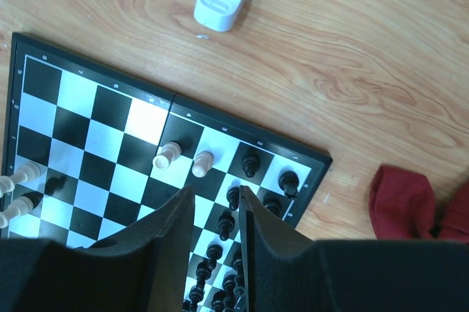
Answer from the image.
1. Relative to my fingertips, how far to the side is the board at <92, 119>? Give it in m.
The side-to-side move that centers the gripper on the board at <92, 119> is 0.112 metres left.
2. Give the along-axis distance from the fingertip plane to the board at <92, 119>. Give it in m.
The approach depth from the fingertips to the board at <92, 119> is about 0.098 metres.
